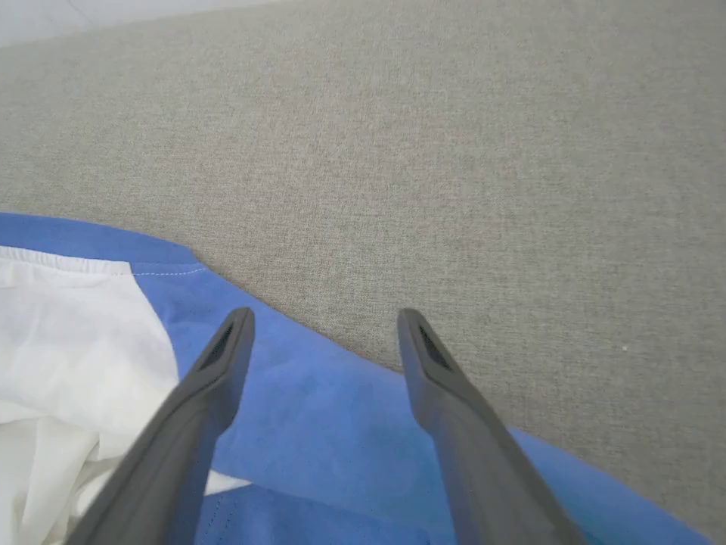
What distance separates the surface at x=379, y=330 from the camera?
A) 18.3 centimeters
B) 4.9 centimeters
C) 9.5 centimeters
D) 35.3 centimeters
A
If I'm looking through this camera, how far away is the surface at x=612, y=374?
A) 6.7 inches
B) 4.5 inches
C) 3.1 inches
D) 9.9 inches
A
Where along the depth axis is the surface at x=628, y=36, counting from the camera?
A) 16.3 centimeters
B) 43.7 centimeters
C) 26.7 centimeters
C
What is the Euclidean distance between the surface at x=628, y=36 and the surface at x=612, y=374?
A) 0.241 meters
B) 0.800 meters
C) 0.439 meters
A
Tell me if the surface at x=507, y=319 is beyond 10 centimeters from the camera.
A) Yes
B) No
A
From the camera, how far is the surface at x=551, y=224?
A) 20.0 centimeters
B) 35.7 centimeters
A
